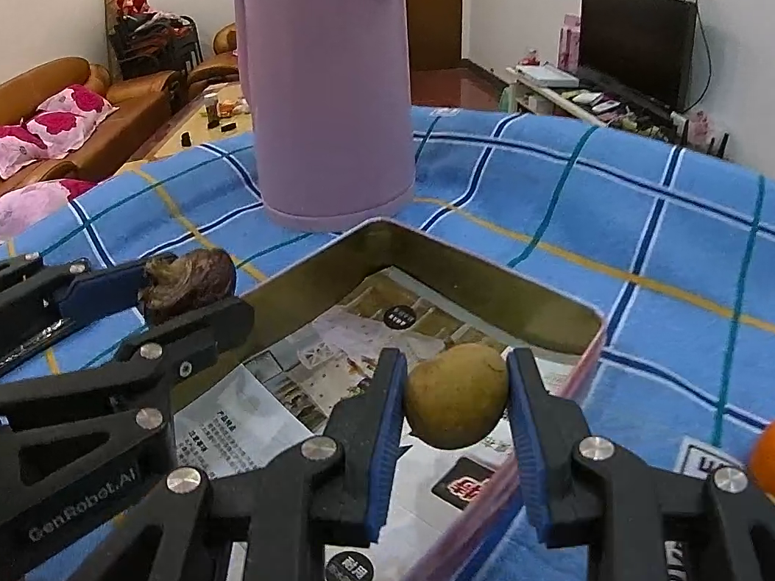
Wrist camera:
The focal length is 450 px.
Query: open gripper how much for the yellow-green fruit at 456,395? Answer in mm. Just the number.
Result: 27
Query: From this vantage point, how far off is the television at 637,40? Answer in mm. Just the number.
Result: 1649
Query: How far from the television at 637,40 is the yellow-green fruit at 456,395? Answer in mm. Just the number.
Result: 1953
